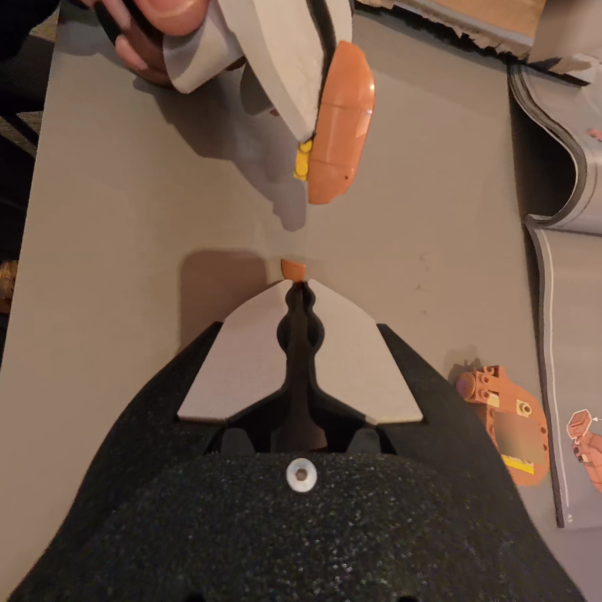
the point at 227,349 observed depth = 8 centimetres
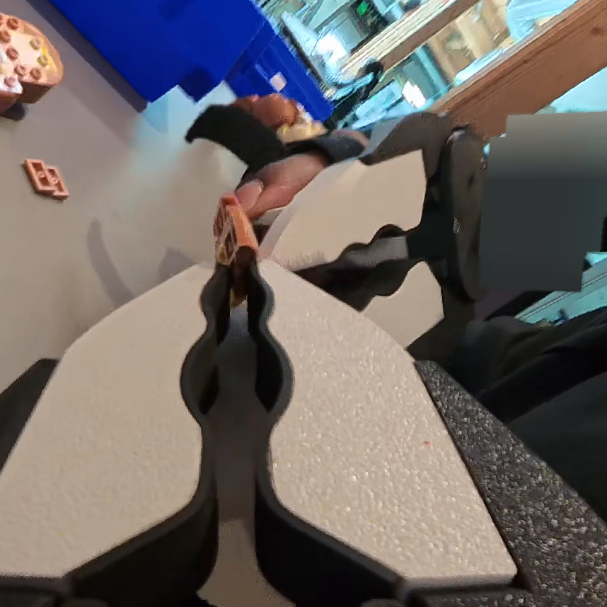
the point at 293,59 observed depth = 107 centimetres
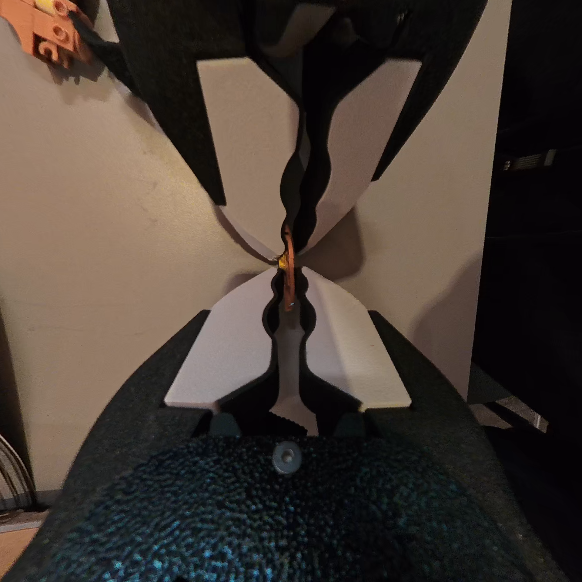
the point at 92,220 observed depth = 13 centimetres
